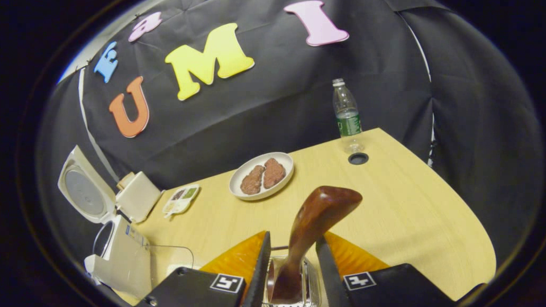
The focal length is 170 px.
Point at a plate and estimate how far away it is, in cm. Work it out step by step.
Pixel: (282, 156)
Edges: (231, 192), (293, 161)
Apparent span = √((293 − 231)² + (192 − 161)²) = 69 px
Real span ≈ 20.0 cm
Distance from the camera = focal length × real span / apparent span = 170 × 20.0 / 69 = 49.3 cm
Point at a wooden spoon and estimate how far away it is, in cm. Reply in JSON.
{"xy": [331, 201], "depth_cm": 8.5}
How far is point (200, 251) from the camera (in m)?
0.30
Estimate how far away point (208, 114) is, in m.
0.59
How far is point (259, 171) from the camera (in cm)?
51.0
